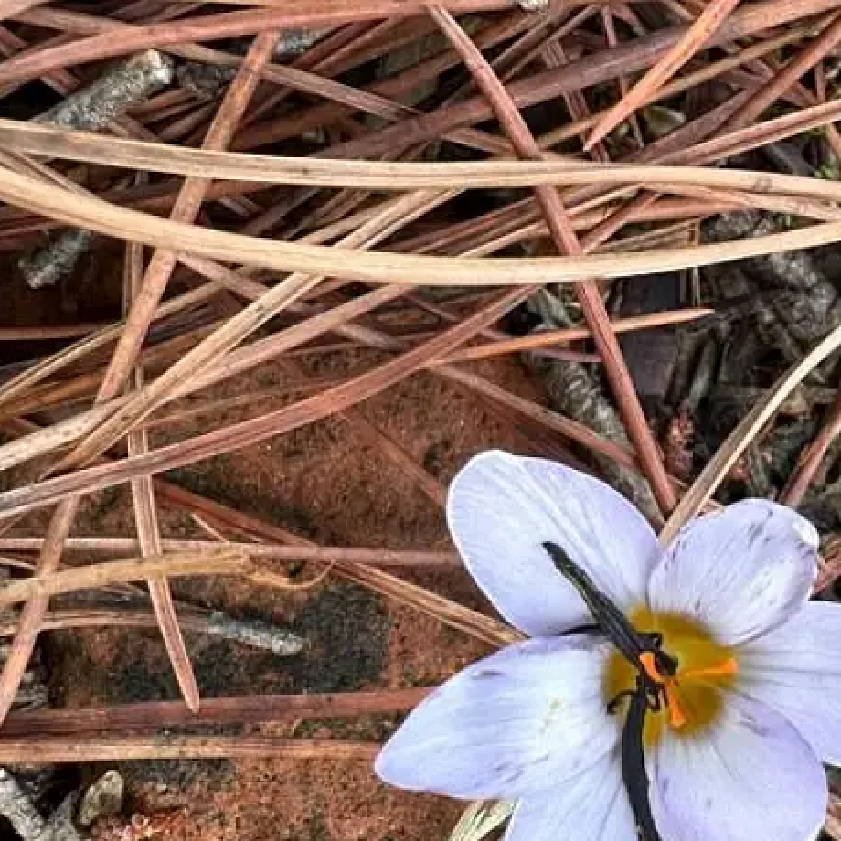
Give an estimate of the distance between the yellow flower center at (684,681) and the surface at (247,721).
4.1 cm.
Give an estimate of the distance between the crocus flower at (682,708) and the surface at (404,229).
4.9 cm.
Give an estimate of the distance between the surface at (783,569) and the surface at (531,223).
4.1 cm.
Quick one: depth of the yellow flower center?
16.1 cm.
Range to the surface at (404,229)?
16.7 cm.
